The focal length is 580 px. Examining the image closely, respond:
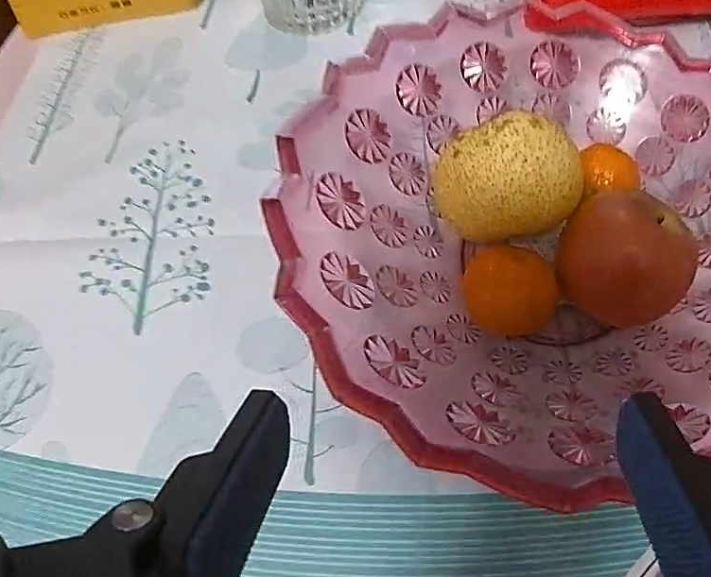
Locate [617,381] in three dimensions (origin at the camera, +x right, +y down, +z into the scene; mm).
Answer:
(120, 44, 247)

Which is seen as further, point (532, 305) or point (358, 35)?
point (358, 35)

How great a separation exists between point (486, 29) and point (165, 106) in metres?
0.219

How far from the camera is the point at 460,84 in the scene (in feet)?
1.021

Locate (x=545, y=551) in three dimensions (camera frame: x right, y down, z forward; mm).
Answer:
(81, 121, 233)

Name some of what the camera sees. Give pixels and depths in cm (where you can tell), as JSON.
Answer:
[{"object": "speckled yellow pear", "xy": [506, 178], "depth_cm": 24.9}, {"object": "small orange mandarin", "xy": [511, 291], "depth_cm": 25.0}, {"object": "tree-print tablecloth", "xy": [90, 218], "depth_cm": 33.6}, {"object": "big pink glass fruit dish", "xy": [336, 143]}, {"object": "red apple", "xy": [626, 258], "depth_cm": 23.6}]

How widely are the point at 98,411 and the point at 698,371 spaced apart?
297mm

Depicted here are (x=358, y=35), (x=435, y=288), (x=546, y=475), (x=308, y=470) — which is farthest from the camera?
(x=358, y=35)

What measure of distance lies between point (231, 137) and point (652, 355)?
0.905ft

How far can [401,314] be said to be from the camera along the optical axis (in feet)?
0.865

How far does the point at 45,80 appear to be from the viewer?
0.404 meters

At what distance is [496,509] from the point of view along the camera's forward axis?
245 mm

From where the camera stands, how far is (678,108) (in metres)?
0.286

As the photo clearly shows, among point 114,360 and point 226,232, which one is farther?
point 226,232

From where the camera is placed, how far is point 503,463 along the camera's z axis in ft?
0.643

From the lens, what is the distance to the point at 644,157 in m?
0.300

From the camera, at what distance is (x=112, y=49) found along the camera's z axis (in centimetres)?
41.2

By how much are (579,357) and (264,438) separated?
0.207 m
